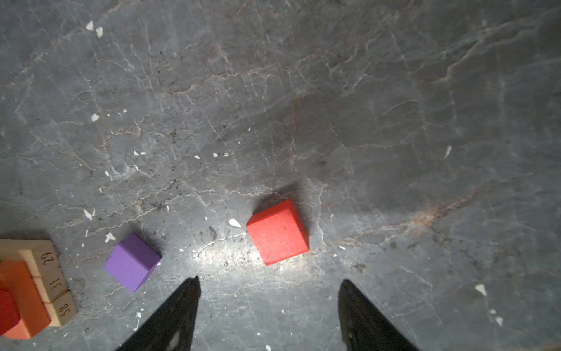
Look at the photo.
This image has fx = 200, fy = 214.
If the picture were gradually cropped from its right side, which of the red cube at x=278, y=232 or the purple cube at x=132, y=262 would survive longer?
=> the purple cube
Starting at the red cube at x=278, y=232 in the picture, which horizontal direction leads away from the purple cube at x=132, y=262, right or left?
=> right
